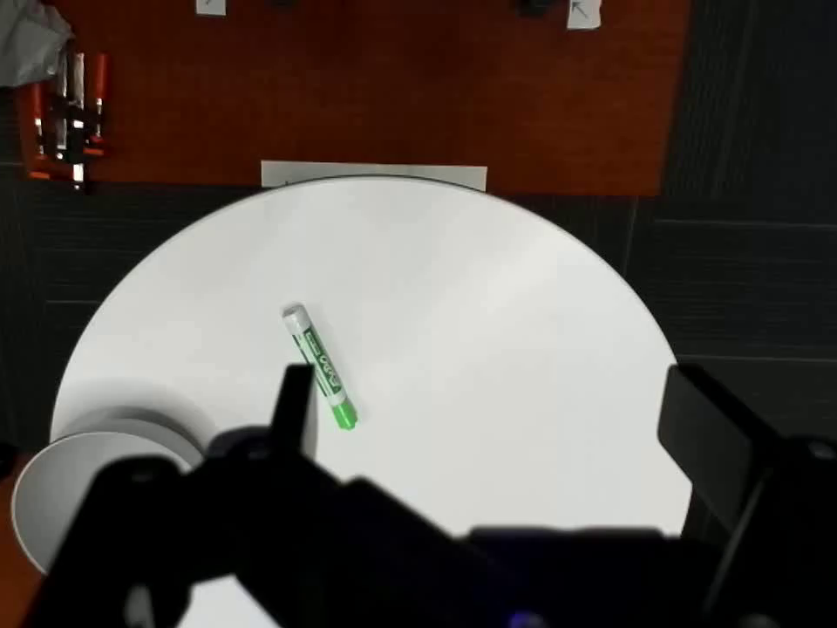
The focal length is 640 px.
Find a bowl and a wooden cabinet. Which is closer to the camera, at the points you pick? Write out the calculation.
Bowl: at (57, 489), depth ≈ 57.9 cm
Wooden cabinet: at (363, 88), depth ≈ 118.6 cm
Compare the depths: 57.9 < 118.6
Closer: bowl
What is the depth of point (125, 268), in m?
1.30
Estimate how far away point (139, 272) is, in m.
0.52
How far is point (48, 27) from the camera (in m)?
1.07
